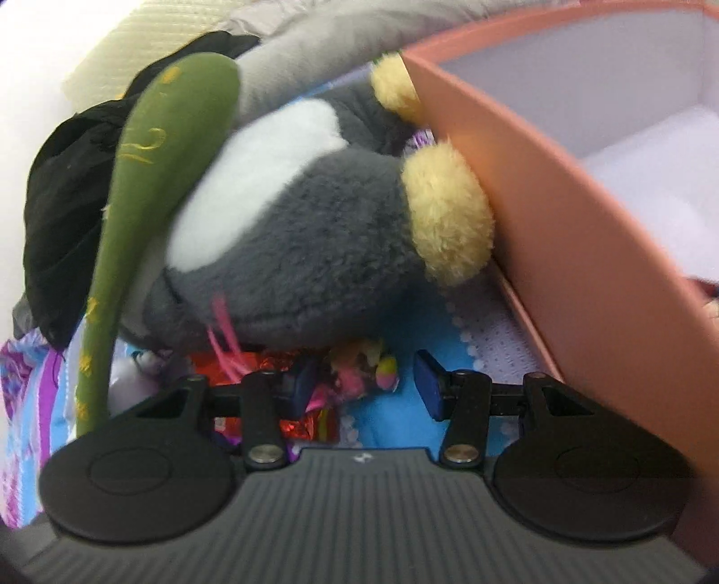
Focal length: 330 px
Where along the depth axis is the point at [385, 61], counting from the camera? 6.9 inches
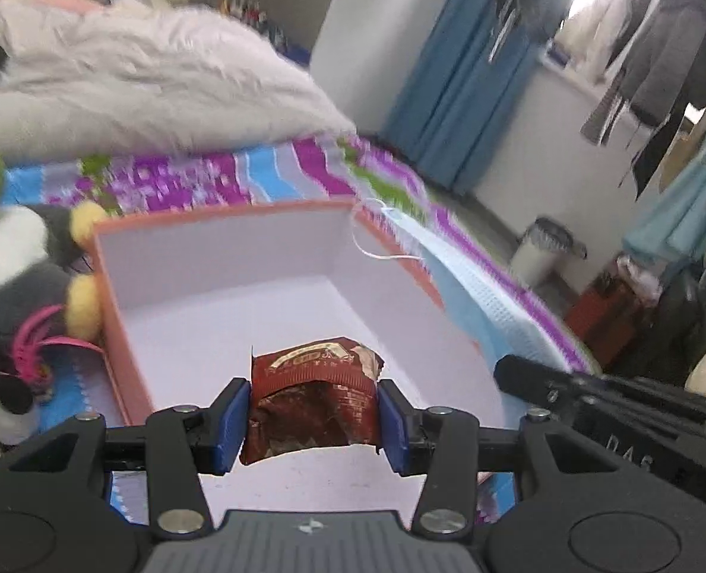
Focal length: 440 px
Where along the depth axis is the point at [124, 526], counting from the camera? 2.1 inches
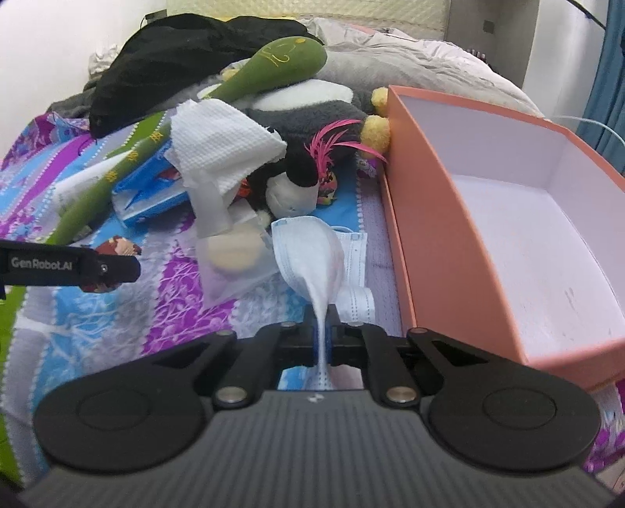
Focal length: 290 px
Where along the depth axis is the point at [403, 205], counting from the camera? 9.3 inches
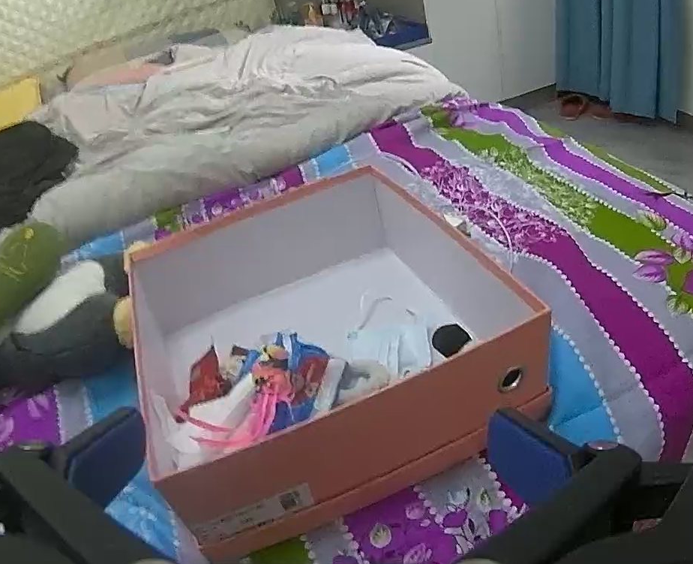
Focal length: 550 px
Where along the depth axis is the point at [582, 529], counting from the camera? 2.6 inches
